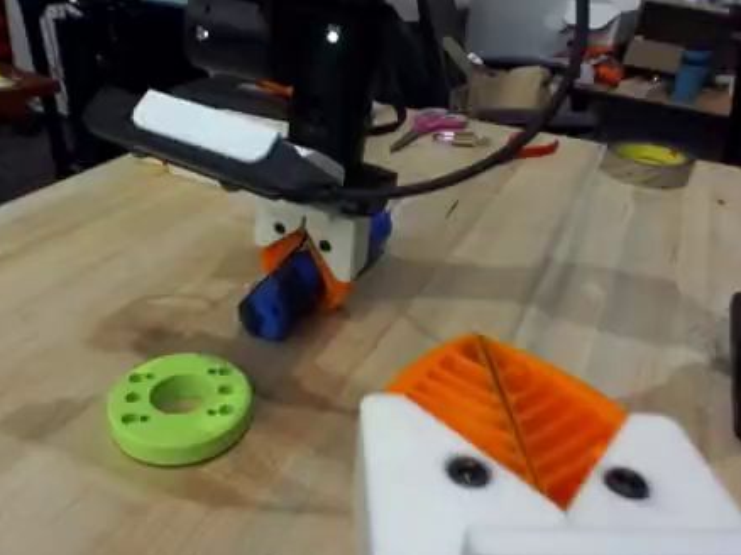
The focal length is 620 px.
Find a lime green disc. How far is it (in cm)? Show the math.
Pixel: (180, 400)
Edge pixels: (109, 409), (249, 409)
Span in the image = 249 − 109 = 140 px
True span ≈ 8.5 cm
Distance = focal length × true span / span in the image = 620 × 8.5 / 140 = 37.6 cm
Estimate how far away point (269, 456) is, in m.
0.38
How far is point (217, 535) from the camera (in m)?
0.33
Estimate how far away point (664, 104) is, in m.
1.85
